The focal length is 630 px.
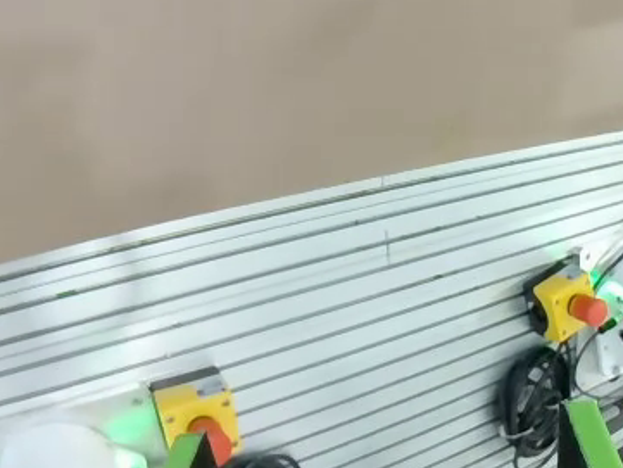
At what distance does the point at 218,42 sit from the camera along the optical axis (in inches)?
17.18

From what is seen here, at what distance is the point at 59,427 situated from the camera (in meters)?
0.568

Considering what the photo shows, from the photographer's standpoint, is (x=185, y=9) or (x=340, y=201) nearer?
(x=185, y=9)

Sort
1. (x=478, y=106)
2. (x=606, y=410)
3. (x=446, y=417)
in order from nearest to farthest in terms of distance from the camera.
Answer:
1. (x=478, y=106)
2. (x=446, y=417)
3. (x=606, y=410)

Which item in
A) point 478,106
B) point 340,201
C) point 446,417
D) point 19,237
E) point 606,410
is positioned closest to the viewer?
point 19,237

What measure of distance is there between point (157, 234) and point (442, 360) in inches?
15.47

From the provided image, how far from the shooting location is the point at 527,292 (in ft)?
2.614

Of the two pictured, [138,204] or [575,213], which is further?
[575,213]

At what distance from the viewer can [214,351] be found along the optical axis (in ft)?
2.115

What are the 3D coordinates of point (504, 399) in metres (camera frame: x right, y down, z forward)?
(0.261, 0.226, 0.805)

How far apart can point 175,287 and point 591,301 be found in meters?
0.502

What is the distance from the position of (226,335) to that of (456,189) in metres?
0.310

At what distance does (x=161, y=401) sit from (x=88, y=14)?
36.6 centimetres

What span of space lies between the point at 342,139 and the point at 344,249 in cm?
20.6

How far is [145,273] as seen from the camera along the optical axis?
1.958 ft

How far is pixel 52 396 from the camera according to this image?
58.1 cm

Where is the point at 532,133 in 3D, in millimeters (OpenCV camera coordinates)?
(209, -97, 569)

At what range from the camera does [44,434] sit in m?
0.555

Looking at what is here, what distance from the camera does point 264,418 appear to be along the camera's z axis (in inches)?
27.01

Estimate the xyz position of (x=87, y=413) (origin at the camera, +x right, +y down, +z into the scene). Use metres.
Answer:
(-0.232, 0.179, 0.595)

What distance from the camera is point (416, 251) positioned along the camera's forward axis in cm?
71.4

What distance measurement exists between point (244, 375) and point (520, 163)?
0.418m

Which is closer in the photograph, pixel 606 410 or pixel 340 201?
pixel 340 201
